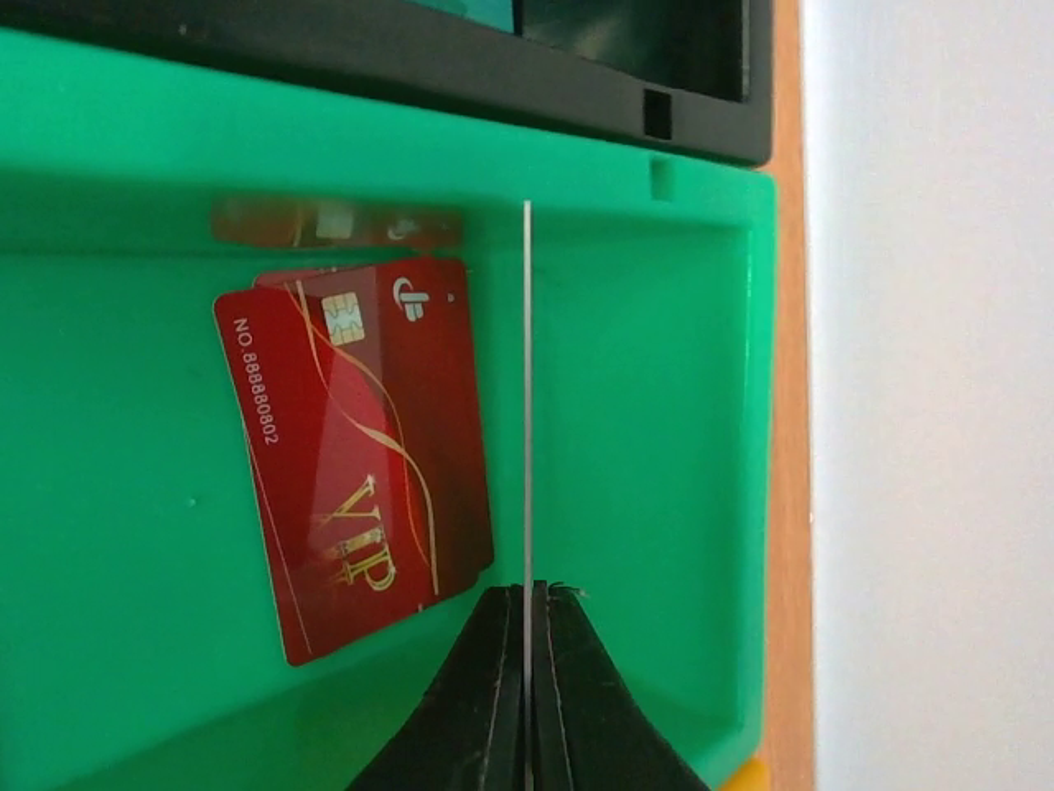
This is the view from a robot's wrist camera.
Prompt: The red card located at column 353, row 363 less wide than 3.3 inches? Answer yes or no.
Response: Yes.

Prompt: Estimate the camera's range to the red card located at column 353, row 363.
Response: 14.9 centimeters.

